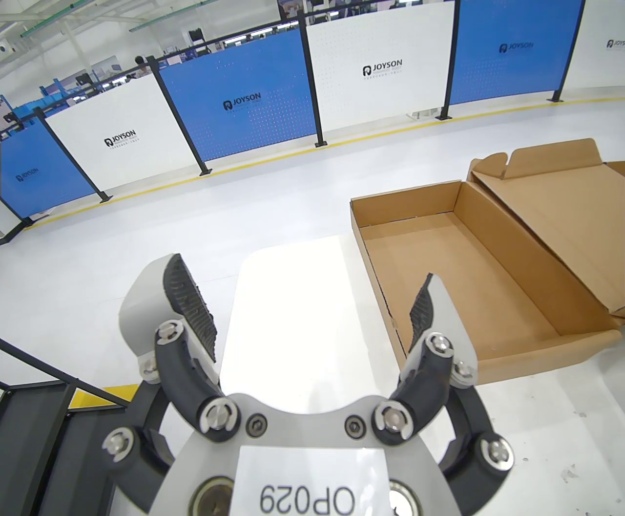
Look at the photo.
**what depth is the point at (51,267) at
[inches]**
75.1in

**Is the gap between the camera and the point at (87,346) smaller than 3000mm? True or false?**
True

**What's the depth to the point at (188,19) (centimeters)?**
249.7cm

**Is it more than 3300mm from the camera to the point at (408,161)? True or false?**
False

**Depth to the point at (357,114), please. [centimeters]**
233.1cm

